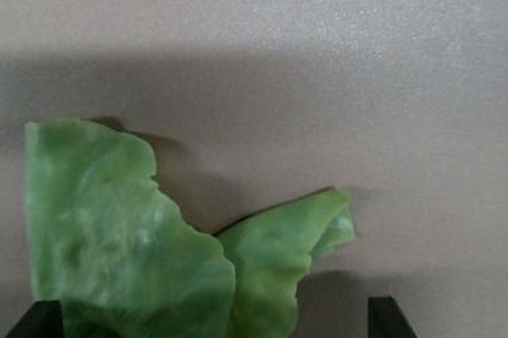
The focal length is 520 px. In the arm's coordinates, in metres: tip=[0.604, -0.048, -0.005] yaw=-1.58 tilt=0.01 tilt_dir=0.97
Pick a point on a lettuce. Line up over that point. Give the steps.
Lettuce: at (154, 291)
Going straight down, the gripper lands at: (216, 306)
Gap right in the image ≈ -0.016 m
Gap up in the image ≈ 0.013 m
Image right, in the arm's axes = (cos(yaw), sin(yaw)) = (cos(-1.58), sin(-1.58)) = (-0.009, -1.000)
Image up, in the arm's axes = (-sin(yaw), cos(yaw)) = (1.000, -0.009)
Move = gap right × image right + gap up × image up = -0.016 × (-0.009, -1.000) + 0.013 × (1.000, -0.009) = (0.013, 0.016) m
Target = tip + move = (0.604, -0.048) + (0.013, 0.016) = (0.617, -0.032) m
Distance to move = √(0.013² + 0.016²) = 0.021 m
Lined up to begin with (within 0.02 m)? 0.021 ≥ 0.02, so no
